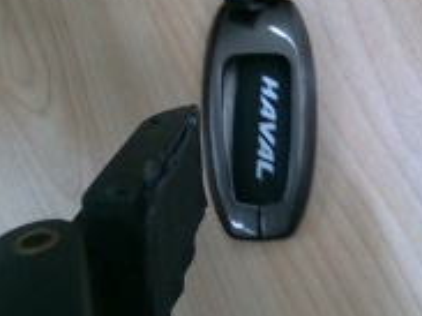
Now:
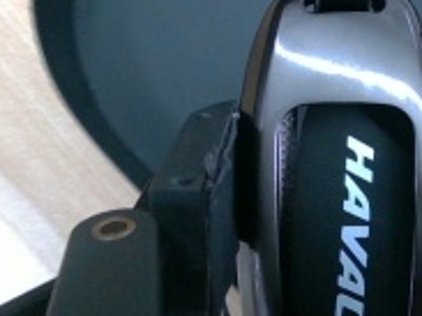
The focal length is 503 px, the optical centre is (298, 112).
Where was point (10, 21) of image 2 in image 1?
out of view
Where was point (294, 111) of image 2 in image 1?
moved
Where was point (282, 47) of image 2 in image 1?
moved
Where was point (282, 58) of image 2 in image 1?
moved
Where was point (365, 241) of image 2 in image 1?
moved
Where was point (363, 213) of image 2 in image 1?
moved
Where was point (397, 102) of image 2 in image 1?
moved
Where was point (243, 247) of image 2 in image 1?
on the gripper
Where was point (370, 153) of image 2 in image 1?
moved
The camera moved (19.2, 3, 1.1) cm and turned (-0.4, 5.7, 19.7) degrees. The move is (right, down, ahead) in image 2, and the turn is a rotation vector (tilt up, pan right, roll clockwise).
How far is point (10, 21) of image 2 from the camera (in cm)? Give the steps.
Match in image 1: out of view, so can't triangulate
Depth ≈ 18.2 cm
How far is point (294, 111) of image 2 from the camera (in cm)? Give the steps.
Match in image 1: it moved, so can't triangulate
Depth ≈ 8.7 cm
